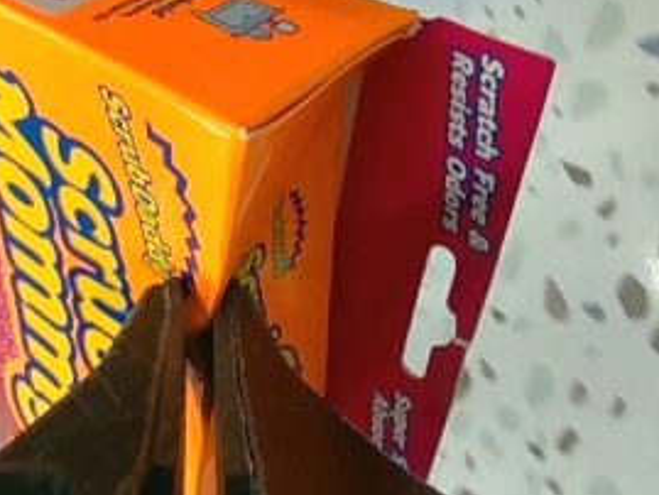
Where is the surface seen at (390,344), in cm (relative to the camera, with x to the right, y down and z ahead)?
(1.0, 1.7, 17.2)

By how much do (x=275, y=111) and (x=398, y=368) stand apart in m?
0.068

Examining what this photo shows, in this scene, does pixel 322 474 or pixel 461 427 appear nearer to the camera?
pixel 322 474

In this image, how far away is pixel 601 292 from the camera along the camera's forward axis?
0.436 metres

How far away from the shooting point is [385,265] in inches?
6.46

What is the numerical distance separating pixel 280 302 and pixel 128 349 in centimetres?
4.4

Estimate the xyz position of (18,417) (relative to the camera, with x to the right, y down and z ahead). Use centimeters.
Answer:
(-6.2, 3.4, 18.7)

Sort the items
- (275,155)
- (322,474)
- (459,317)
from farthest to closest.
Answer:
(459,317) → (275,155) → (322,474)

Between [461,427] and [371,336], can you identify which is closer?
[371,336]

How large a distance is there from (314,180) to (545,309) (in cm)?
32.8

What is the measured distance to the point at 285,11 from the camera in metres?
0.141

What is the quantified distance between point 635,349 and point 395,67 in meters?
0.307

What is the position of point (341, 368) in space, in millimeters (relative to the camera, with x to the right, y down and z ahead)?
(2, 22, 179)

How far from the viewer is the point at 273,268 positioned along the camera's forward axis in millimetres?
148

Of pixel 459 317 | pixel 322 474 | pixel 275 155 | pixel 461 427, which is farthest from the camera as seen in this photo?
pixel 461 427

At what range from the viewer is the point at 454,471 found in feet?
1.659

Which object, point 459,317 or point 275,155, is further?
point 459,317

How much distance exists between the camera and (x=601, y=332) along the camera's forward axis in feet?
1.430

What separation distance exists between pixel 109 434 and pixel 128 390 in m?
0.013

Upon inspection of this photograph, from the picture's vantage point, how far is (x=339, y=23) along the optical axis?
0.140 meters

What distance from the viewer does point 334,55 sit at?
0.436 ft

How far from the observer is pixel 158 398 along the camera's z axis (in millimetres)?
98
